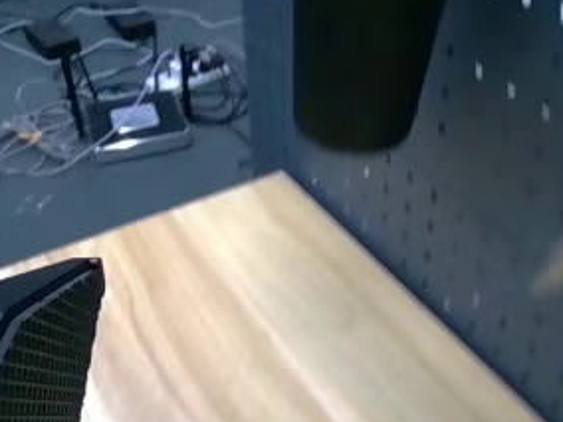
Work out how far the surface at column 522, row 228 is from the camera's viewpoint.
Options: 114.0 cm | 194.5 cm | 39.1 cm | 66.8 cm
39.1 cm
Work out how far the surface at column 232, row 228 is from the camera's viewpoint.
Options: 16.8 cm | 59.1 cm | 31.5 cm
59.1 cm
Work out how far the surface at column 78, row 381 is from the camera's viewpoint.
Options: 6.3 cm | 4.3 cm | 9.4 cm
9.4 cm
